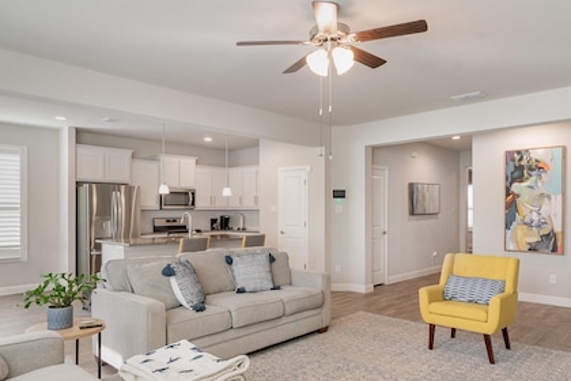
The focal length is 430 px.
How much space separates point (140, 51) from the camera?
11.9ft

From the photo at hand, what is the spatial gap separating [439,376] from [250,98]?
3.53 m

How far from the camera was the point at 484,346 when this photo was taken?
3900 mm

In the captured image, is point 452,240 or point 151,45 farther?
point 452,240

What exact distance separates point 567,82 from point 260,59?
321 cm

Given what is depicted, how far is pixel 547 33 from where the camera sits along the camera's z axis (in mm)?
3206

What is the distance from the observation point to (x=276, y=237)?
7.31m

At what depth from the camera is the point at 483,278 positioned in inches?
153

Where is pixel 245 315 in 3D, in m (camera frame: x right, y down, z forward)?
(-0.34, 1.08, 3.63)

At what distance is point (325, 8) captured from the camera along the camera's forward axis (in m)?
2.71

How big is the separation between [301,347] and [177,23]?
9.65 ft

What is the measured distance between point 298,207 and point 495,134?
3109 millimetres

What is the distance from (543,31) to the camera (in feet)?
10.4

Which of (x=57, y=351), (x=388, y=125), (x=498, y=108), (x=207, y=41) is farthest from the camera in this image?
(x=388, y=125)

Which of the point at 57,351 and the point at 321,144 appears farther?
the point at 321,144

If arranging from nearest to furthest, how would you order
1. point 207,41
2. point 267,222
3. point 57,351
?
point 57,351 < point 207,41 < point 267,222

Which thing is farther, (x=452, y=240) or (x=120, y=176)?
(x=452, y=240)

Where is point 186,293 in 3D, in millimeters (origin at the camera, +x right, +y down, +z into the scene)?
(-824, 865, 3551)

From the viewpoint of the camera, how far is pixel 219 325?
137 inches

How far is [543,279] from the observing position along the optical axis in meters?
5.68

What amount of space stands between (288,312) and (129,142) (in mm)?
4931

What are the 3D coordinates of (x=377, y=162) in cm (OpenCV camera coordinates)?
(159, -47, 734)

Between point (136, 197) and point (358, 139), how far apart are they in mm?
3794
